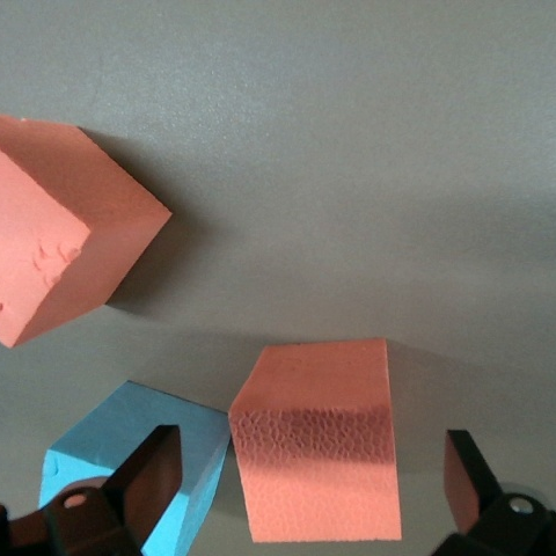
Operator: To bring the light blue block at [100, 443] and the gripper together by moving only the gripper, which way should it go in the camera view: left or right?
a) left
b) right
Robot: a) left
Operator: Would moving the pink block at [311, 411] leftward in the camera view bring it horizontally closer to the light blue block at [100, 443]?
a) no
b) yes
Robot: b) yes
